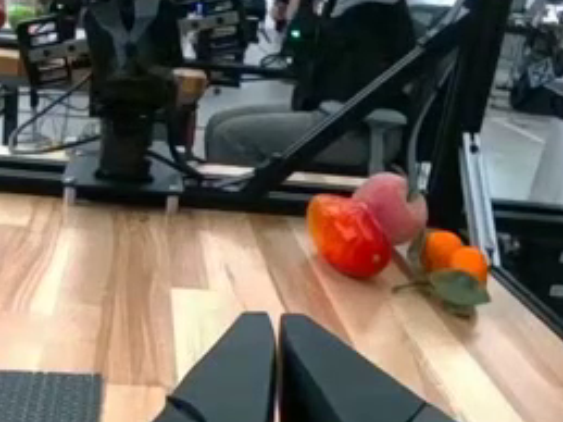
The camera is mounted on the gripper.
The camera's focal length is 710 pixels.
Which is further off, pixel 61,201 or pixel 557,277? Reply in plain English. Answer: The more distant is pixel 557,277.
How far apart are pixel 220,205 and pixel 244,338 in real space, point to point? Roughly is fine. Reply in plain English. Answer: They're about 26 inches apart.
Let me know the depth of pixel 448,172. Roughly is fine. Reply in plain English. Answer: That's 31 inches.
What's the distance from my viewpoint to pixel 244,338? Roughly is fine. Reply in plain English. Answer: Roughly 4 inches from the viewpoint.
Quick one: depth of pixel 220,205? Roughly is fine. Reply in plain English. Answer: Close to 30 inches.
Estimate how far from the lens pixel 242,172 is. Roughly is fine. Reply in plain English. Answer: About 31 inches.
